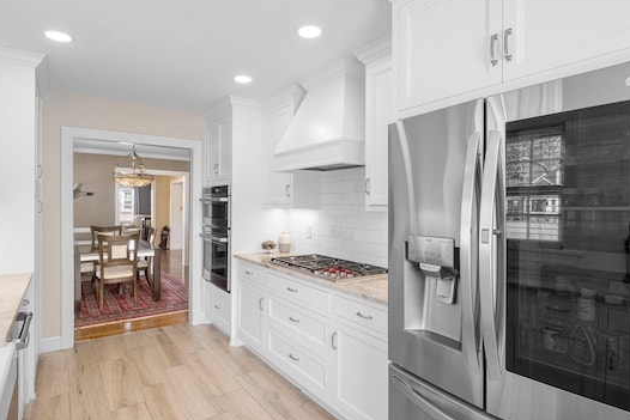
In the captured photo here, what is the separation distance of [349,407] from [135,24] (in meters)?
2.60

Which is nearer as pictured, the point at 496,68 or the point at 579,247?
the point at 579,247

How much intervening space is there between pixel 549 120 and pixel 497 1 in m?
0.51

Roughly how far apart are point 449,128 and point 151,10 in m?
1.71

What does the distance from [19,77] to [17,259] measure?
1.25 meters

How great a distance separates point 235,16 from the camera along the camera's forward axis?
2126 millimetres

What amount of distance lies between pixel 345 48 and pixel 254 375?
2567 mm

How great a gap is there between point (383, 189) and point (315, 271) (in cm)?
78

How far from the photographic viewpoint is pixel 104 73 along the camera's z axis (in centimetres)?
298

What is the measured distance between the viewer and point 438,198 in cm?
145

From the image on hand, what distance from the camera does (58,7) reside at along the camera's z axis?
78.9 inches

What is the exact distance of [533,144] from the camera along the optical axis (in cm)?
118

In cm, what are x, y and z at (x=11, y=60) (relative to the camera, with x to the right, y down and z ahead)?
(-207, -102, 249)

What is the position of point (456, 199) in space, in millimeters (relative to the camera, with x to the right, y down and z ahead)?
(507, -39, 1383)

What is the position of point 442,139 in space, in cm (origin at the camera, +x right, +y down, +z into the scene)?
(48, -26, 144)

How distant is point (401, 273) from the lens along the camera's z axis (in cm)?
161

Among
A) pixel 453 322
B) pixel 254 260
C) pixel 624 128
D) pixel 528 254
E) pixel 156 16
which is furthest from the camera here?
pixel 254 260

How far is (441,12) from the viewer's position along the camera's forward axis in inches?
61.5

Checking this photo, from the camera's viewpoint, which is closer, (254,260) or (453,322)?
(453,322)

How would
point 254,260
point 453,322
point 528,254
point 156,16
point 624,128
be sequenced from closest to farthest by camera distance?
point 624,128 → point 528,254 → point 453,322 → point 156,16 → point 254,260

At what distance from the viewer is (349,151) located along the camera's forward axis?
2567 millimetres

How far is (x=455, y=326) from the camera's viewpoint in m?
1.43

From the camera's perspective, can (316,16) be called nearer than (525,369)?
No
